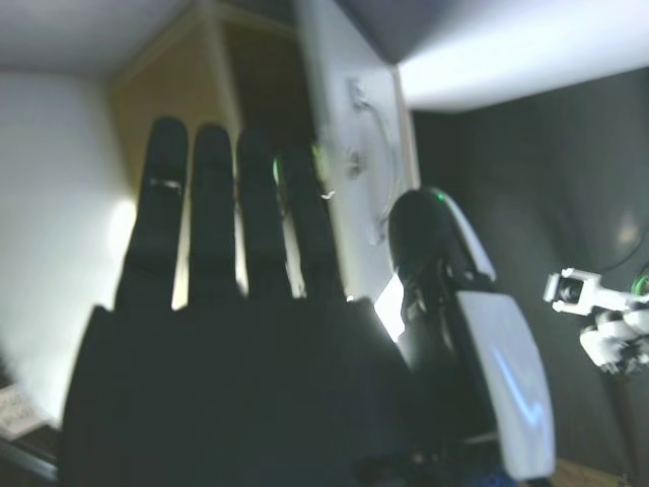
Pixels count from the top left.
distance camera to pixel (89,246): 0.35 m.
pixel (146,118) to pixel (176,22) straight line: 0.10 m.
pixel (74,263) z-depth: 0.34 m.
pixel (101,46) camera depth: 0.28 m.
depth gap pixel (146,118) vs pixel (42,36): 0.07 m.
